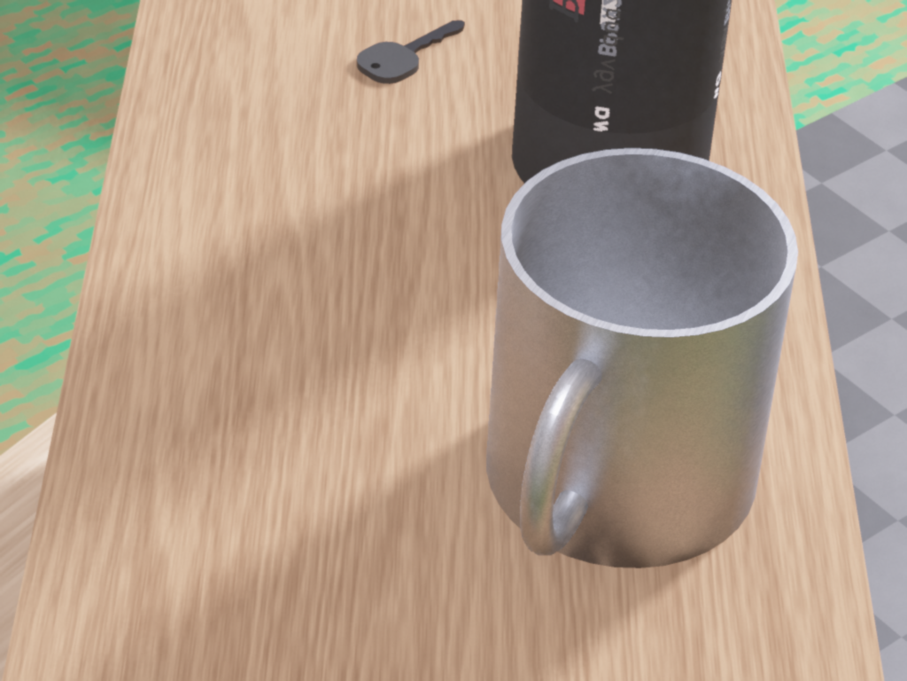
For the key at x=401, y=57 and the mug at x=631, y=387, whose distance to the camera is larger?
the key
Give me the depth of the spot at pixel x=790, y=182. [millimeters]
890 mm
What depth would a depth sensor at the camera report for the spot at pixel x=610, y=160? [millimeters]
737 mm
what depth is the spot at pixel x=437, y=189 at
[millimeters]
878 mm
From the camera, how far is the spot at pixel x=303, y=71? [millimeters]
932 mm
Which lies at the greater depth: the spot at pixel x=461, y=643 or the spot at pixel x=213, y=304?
the spot at pixel x=213, y=304
